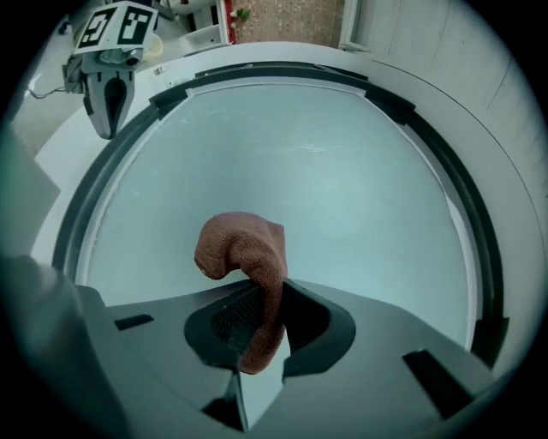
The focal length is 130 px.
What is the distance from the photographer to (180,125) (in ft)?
1.310

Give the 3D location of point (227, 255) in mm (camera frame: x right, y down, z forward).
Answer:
(-39, 32, 102)

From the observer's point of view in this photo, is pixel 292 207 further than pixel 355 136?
No

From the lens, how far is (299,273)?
0.585 feet

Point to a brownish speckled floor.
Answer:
[287, 21]

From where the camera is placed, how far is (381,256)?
18.3 cm

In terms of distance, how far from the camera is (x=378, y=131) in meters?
0.369

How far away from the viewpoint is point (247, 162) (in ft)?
0.899

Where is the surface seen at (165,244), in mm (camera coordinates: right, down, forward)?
(-199, 51, 192)

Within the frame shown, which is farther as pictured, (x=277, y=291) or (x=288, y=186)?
(x=288, y=186)

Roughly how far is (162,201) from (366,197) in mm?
442

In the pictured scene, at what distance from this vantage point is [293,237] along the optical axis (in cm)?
20.1

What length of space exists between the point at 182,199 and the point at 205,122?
362 millimetres

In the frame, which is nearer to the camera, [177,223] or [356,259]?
[356,259]

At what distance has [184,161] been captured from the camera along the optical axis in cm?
28.6

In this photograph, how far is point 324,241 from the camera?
0.649ft

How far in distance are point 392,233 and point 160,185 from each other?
52.9 cm

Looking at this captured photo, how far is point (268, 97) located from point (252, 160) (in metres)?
0.491
